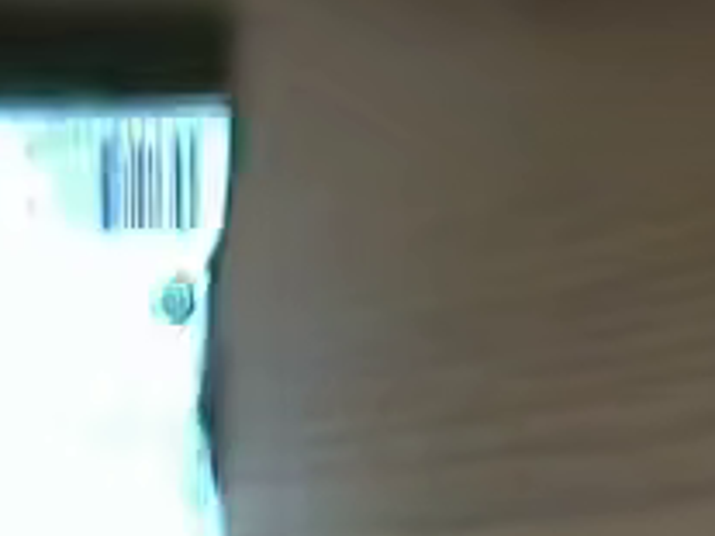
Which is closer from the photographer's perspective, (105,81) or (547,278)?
(105,81)

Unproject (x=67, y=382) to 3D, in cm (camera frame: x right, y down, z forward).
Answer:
(-4.3, 1.7, 16.4)

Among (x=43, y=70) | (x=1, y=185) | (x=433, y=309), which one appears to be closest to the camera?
(x=1, y=185)

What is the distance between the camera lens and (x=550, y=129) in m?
0.210

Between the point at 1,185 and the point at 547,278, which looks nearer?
the point at 1,185

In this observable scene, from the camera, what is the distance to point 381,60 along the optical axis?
19.8cm

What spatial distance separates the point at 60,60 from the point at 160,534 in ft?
0.260

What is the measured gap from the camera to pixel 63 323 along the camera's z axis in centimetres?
16.2

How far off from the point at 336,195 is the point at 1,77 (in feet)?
0.200

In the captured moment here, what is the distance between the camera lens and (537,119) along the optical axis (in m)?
0.209

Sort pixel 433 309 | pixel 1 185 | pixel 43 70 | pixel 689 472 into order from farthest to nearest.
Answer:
pixel 689 472 > pixel 433 309 > pixel 43 70 > pixel 1 185

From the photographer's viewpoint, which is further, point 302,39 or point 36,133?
point 302,39

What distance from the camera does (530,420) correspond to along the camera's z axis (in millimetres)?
223

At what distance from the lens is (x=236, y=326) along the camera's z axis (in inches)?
7.96

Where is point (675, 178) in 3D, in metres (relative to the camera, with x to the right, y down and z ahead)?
(0.053, -0.015, 0.218)

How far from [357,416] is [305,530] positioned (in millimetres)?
24

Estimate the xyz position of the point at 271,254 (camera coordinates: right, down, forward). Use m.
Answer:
(-0.016, -0.002, 0.201)

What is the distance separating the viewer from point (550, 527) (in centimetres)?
22.9

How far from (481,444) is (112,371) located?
8.3 cm

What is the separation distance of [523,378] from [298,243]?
0.165ft

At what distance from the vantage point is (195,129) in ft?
0.536

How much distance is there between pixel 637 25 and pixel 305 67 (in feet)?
0.185

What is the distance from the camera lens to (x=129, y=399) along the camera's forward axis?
6.58 inches
